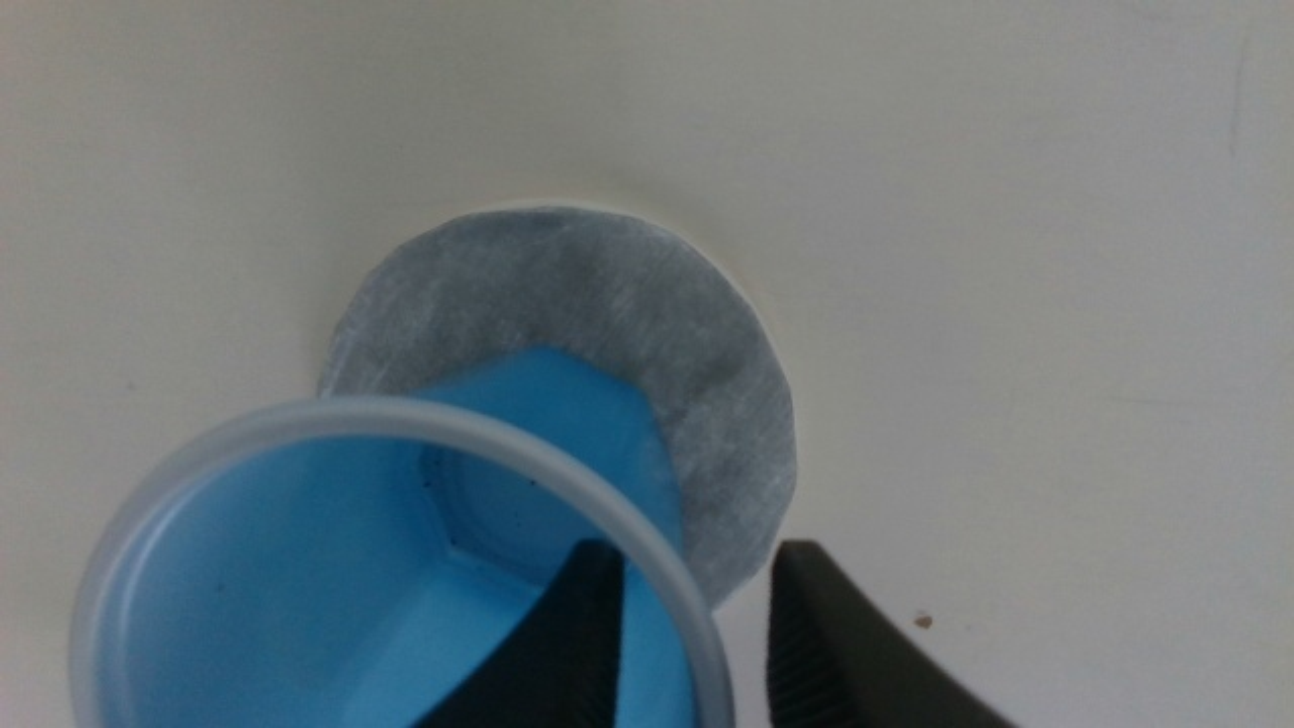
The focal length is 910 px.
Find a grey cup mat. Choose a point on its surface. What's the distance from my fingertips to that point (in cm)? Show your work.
Where the fingertips would meet: at (697, 606), depth ≈ 11.9 cm
Grey cup mat: at (605, 304), depth ≈ 16.9 cm
Ahead = object depth - fingertip depth = 16.9 - 11.9 = 5.0 cm
Right of the fingertips ≈ -1.4 cm
Down from the fingertips ≈ -4.2 cm
Total distance = √(ahead² + right² + down²) = √(5.0² + (-1.4)² + (-4.2)²) = 6.7 cm
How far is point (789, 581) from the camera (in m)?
0.104
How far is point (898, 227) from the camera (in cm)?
16.6
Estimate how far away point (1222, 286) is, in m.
0.163
